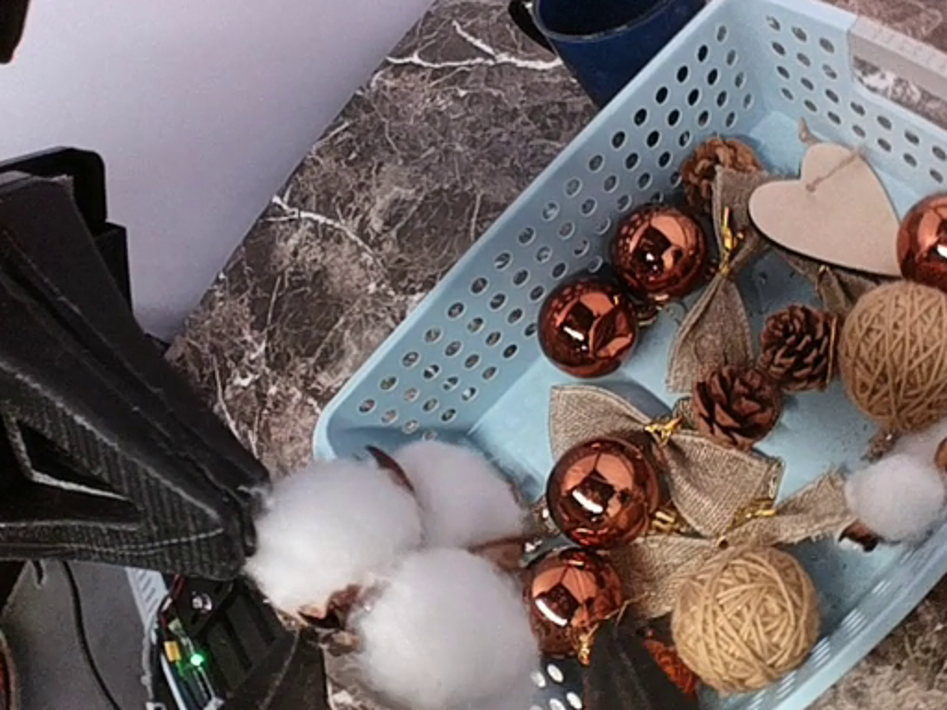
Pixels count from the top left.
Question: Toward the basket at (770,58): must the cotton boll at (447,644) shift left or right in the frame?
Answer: right

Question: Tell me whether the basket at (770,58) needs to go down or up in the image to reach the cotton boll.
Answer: down

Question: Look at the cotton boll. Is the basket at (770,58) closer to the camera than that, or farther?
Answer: farther

